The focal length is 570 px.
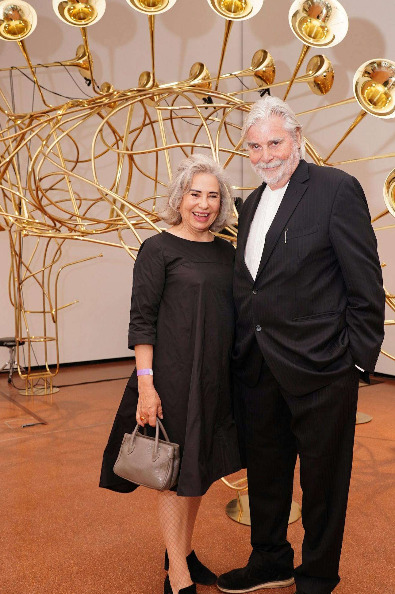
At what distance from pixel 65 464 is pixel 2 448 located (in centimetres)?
63

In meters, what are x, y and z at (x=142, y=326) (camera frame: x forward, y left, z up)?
(1.97, 0.19, -0.10)

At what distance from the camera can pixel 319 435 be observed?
1885 millimetres

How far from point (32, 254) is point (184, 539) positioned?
4207 millimetres

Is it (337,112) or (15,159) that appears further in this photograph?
(337,112)

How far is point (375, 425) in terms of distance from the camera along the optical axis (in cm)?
459

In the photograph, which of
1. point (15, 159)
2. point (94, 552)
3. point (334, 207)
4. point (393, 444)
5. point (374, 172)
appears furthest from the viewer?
point (374, 172)

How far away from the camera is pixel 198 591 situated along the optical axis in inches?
86.7

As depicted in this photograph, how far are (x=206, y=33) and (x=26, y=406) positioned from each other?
6.02 metres

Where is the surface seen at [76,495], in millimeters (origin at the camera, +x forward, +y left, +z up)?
(3220, 675, -1108)

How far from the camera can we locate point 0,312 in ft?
23.6

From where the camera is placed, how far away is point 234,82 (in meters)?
8.78

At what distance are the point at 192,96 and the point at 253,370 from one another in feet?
21.8

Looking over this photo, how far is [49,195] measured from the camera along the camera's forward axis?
7.41 meters

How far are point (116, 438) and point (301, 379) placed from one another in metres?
0.72

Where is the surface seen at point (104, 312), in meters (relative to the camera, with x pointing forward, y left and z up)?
(7.91, 1.27, -0.22)

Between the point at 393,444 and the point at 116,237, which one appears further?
the point at 116,237

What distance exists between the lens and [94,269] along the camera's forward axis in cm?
778

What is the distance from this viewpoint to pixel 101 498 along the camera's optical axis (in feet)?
10.4

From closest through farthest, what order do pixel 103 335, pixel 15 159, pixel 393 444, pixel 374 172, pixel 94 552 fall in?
pixel 94 552 < pixel 393 444 < pixel 15 159 < pixel 374 172 < pixel 103 335

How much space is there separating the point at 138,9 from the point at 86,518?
2.54 m

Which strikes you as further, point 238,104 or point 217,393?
point 238,104

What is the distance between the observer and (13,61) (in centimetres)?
699
